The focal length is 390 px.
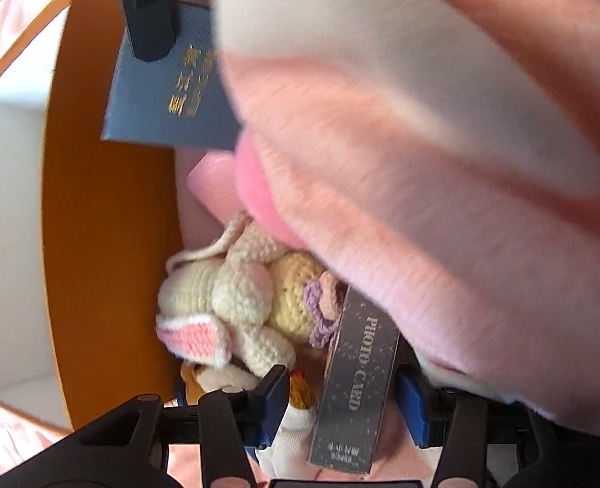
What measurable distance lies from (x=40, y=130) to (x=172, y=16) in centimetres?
33.6

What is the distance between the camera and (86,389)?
0.183 m

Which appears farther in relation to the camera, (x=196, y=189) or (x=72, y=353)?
(x=196, y=189)

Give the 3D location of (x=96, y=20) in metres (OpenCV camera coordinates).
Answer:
(-0.144, -0.156, 0.208)

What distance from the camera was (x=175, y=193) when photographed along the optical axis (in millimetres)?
273

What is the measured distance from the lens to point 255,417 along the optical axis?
0.330ft

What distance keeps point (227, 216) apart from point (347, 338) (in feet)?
0.424

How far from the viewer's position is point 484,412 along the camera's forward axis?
8.0 centimetres

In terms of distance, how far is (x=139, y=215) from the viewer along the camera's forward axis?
0.796ft

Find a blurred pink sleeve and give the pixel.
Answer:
[499,194]

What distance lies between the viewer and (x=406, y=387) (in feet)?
0.369

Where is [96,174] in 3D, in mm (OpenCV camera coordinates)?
(-126, -45, 213)

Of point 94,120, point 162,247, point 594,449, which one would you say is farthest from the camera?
point 162,247

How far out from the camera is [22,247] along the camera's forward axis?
1.099ft

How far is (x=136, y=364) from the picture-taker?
0.220 metres

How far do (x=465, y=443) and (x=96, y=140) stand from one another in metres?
0.244

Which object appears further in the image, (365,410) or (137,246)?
(137,246)

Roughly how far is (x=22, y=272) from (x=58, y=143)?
226 millimetres

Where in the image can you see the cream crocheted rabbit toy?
(223, 304)
